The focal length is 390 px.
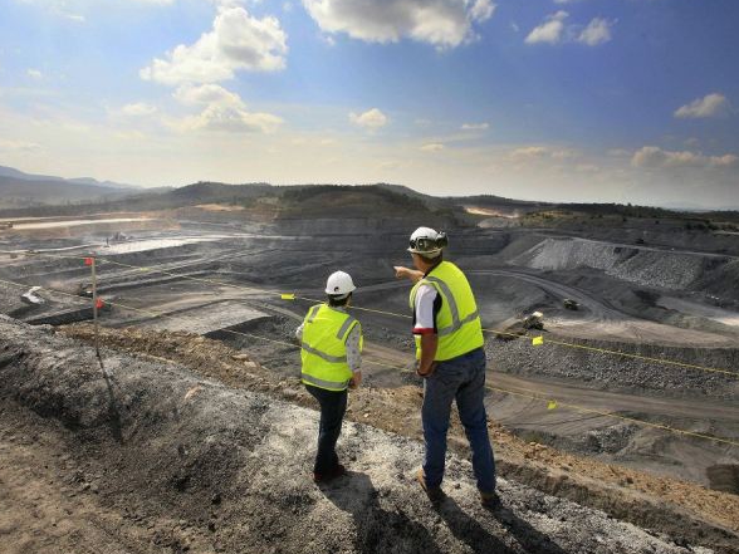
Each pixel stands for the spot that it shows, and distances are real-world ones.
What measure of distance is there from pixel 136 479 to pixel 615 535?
186 inches

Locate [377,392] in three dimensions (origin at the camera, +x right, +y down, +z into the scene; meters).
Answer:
(0.11, 2.72, 9.28)

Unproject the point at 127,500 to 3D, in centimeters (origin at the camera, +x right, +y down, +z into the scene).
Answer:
(-255, 235, 382)

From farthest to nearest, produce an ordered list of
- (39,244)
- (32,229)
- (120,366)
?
(32,229) → (39,244) → (120,366)

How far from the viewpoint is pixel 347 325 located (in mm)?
3548

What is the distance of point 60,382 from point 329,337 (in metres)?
4.88

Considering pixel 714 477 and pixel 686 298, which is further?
pixel 686 298

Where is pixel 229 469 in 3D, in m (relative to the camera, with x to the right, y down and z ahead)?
(-1.55, 2.09, 4.09)

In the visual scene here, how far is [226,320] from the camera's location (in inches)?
765

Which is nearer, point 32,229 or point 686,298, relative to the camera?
point 686,298

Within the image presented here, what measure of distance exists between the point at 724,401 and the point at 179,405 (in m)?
19.3

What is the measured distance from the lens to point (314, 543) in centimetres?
335

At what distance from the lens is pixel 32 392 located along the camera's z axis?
5.31 m

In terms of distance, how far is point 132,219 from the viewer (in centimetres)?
5182

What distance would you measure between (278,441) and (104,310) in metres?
18.8

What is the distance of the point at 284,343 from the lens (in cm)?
1790

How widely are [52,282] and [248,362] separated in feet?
67.1

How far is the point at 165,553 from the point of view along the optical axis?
10.8 feet

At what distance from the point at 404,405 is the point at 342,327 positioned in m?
5.56

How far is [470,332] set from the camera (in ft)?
11.6

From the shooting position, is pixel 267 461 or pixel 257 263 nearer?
pixel 267 461

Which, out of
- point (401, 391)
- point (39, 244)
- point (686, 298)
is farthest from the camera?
point (39, 244)

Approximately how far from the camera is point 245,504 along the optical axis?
147 inches
